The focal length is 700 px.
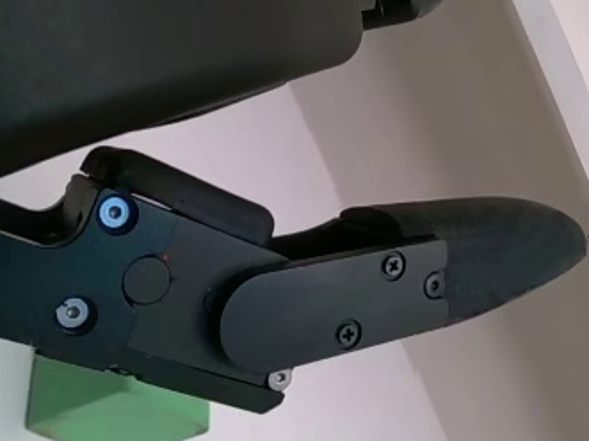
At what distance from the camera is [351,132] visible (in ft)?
2.059

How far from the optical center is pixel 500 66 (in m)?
0.578

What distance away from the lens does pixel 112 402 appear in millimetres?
226

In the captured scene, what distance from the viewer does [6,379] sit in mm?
239

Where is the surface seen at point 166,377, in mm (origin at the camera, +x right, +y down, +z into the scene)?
(-16, 20, 90)

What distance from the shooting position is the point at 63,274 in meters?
0.080

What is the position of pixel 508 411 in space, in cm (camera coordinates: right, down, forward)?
(19.5, 17.4, 63.6)

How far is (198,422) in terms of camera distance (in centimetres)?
24.3

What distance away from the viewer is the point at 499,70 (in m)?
0.579

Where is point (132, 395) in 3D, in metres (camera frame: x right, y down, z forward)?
(-0.051, 0.056, 0.223)

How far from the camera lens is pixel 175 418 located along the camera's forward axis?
237 mm

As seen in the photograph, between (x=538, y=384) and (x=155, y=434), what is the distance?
46.8 cm

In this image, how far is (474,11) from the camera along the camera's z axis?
573 mm
